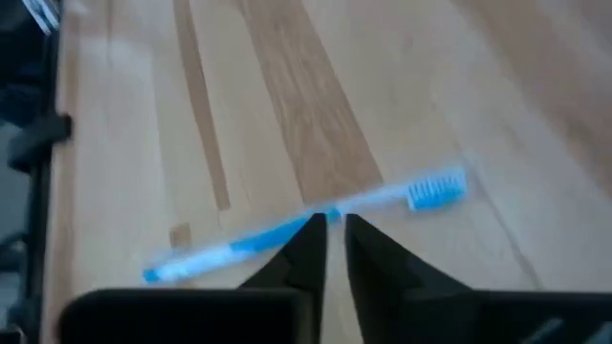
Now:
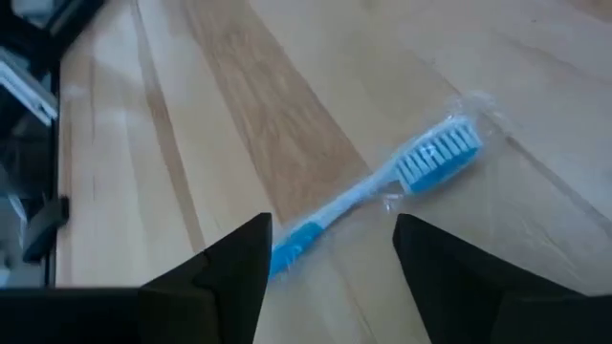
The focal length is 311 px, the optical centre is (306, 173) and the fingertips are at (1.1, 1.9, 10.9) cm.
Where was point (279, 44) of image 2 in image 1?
[324, 49]
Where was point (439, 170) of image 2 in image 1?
[436, 200]
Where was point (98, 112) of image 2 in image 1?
[116, 42]
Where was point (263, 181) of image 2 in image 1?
[292, 158]
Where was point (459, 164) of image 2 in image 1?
[449, 200]
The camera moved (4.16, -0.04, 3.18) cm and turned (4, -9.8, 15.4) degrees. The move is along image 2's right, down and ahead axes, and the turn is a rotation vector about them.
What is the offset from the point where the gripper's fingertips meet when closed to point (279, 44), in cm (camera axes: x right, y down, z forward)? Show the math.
Same point in image 1: (324, 49)
Lens distortion: small
Without the rotation = (324, 49) rotated by (-4, 9.8, -15.4) degrees = (346, 64)
Shift in x = 346 - 279 = 67 px
Pixels from centre = 346 - 306 = 40 px
Depth = (focal length * move right - pixels from centre * move ahead) / shift = (311 * 4.16 - 40 * 3.18) / 67 = (1293.76 - 127.2) / 67 = 1166.56 / 67 = 17.4 cm
Right of the camera = (x - centre x) * depth / focal length = (279 - 306) * 17.4 / 311 = -1.5 cm
Down from the camera = (y - centre y) * depth / focal length = (44 - 173) * 17.4 / 311 = -7.2 cm
Offset = (right, down, depth) - fingertips = (-1.5, -7.2, 17.4) - (1.1, 1.9, 10.9) = (-2.6, -9.1, 6.5) cm
Between the fingers? no
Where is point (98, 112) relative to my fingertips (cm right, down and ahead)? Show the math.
Same point in image 1: (116, 42)
Lens distortion: small
Without the rotation = (116, 42) rotated by (-4, 9.8, -15.4) degrees = (164, 119)
Shift in x = 164 - 98 = 66 px
Pixels from centre = 164 - 306 = -142 px
Depth = (focal length * move right - pixels from centre * move ahead) / shift = (311 * 4.16 - (-142) * 3.18) / 66 = (1293.76 - (-451.56)) / 66 = 1745.32 / 66 = 26.4 cm
Right of the camera = (x - centre x) * depth / focal length = (98 - 306) * 26.4 / 311 = -17.7 cm
Down from the camera = (y - centre y) * depth / focal length = (112 - 173) * 26.4 / 311 = -5.2 cm
Offset = (right, down, depth) - fingertips = (-17.7, -5.2, 26.4) - (1.1, 1.9, 10.9) = (-18.8, -7.1, 15.5) cm
Between the fingers? no
